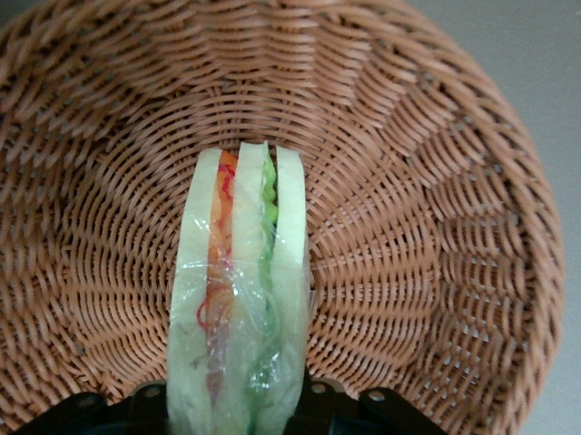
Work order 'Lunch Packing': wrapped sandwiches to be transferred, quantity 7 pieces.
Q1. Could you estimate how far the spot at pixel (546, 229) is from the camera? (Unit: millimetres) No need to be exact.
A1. 150 mm

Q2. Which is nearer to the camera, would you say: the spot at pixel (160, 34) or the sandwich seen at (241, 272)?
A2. the sandwich seen at (241, 272)

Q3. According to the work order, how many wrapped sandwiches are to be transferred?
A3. The work order specifies that 7 pieces are to be transferred.

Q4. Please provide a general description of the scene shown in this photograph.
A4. A wrapped sandwich with pale bread and layers of orange-red and green filling is positioned over a round, brown woven basket. Black gripper parts are visible at the bottom edge on either side of the sandwich. The basket rests against a plain grey surface.

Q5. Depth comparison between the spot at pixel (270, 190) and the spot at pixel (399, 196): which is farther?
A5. the spot at pixel (399, 196)

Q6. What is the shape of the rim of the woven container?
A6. The rim of the woven container is round.

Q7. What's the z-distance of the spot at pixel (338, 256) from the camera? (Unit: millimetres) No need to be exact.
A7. 190 mm

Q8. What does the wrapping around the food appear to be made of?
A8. The wrapping appears to be made of clear plastic film.

